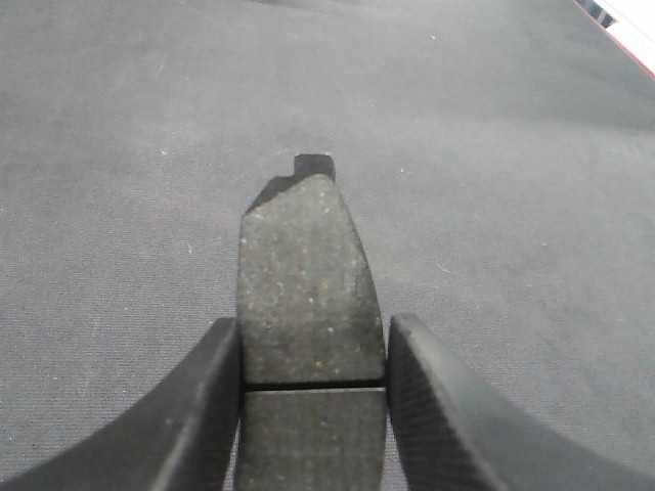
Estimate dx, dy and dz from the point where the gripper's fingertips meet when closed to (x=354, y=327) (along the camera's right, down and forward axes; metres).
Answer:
(0.009, -0.005, 0.000)

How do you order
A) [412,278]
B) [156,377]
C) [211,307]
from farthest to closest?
[412,278], [211,307], [156,377]

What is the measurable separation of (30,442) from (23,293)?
0.120 metres

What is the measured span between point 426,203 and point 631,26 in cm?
88.4

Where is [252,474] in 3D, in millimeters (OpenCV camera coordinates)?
(-15, 57, 115)

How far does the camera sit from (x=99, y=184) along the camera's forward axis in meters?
0.491

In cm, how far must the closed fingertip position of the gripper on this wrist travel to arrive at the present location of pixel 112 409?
28.3

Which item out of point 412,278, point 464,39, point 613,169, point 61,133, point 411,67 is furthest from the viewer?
point 464,39

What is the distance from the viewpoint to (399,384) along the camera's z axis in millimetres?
113

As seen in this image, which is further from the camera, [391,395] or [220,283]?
[220,283]

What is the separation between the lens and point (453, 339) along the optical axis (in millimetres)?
448

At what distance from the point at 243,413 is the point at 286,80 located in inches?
25.10

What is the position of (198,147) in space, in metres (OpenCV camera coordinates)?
(-0.132, -0.084, 0.561)

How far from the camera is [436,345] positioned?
0.099m

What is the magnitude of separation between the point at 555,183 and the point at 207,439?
0.666 m

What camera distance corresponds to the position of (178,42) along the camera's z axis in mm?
719

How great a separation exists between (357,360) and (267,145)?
492 millimetres

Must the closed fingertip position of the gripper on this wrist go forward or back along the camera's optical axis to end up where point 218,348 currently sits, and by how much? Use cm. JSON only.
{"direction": "back", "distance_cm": 2.0}

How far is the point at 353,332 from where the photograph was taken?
0.120m

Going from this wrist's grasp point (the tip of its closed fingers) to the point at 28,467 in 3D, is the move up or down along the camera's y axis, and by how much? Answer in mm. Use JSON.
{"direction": "down", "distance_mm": 122}

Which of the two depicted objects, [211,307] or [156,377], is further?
[211,307]

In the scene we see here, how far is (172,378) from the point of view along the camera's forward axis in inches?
3.39

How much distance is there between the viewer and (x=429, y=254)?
1.694ft

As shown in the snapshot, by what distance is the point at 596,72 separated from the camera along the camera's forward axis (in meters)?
0.961

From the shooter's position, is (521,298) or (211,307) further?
(521,298)

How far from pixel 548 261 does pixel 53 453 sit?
0.485 metres

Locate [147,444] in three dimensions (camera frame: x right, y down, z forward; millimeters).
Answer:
(-23, 30, 68)
